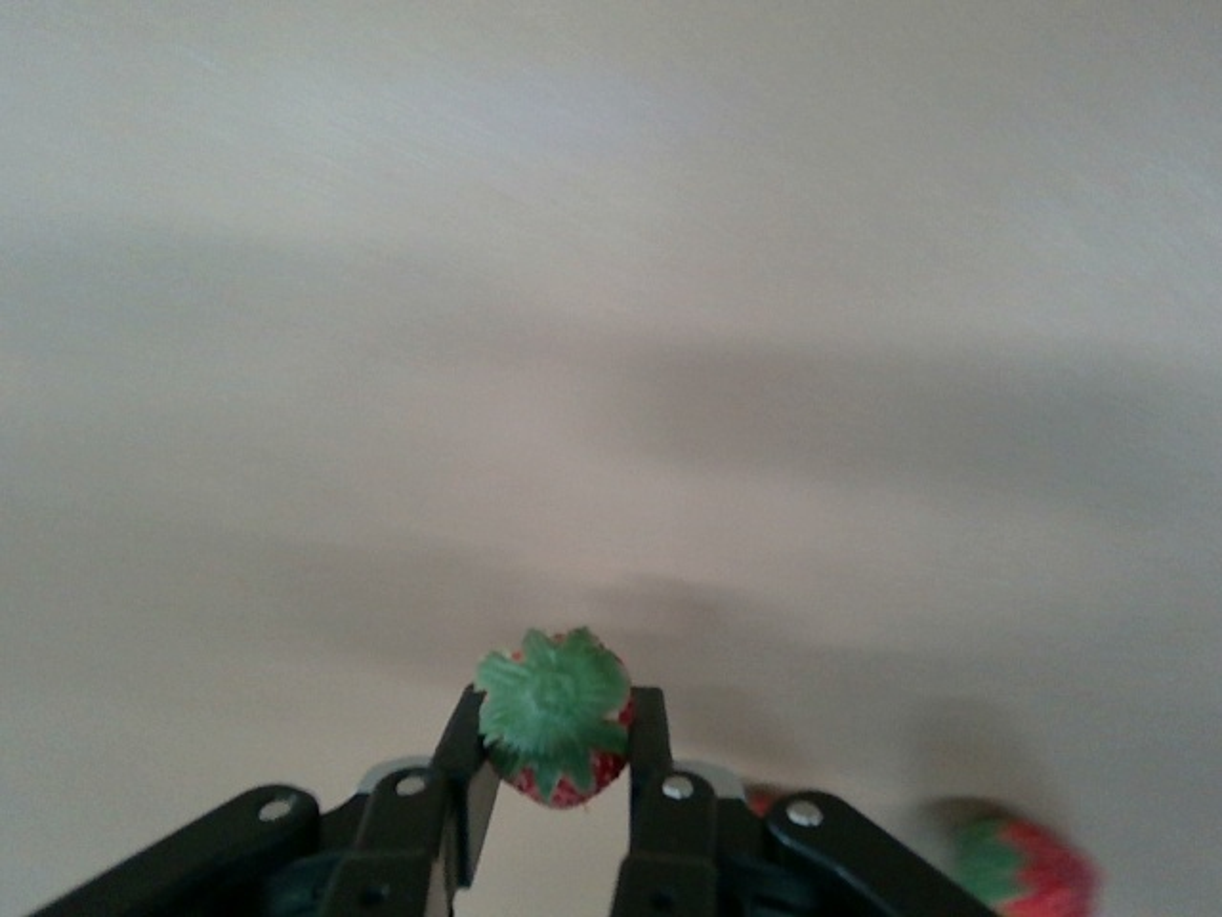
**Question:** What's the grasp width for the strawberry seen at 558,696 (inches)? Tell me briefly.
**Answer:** I'd put it at 1.2 inches.

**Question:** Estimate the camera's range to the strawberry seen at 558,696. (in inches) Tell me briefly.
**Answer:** 5.5 inches, roughly.

